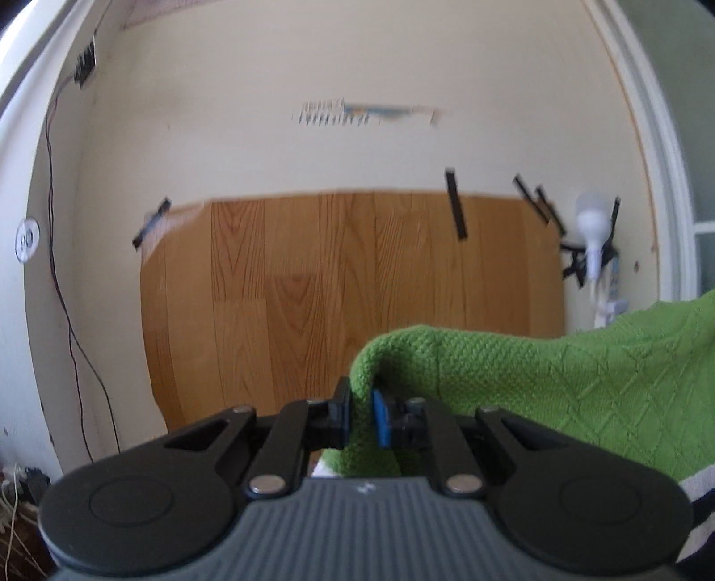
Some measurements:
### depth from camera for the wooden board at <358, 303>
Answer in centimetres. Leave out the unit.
54.0

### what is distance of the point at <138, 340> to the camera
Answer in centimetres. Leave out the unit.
51.7

